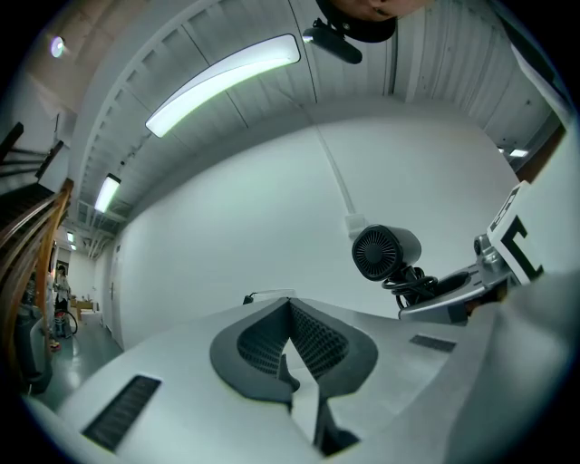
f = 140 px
distance from the hair dryer at x=385, y=253 to the point at x=357, y=230 (cm):
41.5
the point at x=338, y=290 ↔ the point at x=401, y=210 distance (cm):
47.2
more remote of the hair dryer at x=385, y=253 and the point at x=357, y=230:
point at x=357, y=230
distance between the point at x=359, y=165 and the point at x=224, y=188 (cm):
86.6
3D distance between the point at x=173, y=195 and the point at x=365, y=221 (cm):
162.6
depth reading for the point at x=359, y=165 (cm):
65.3
farther target (the point at x=173, y=195, the point at x=401, y=210):
point at x=173, y=195
